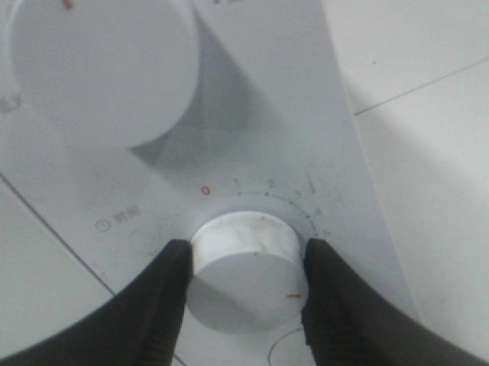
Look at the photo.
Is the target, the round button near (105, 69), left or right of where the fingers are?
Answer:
left
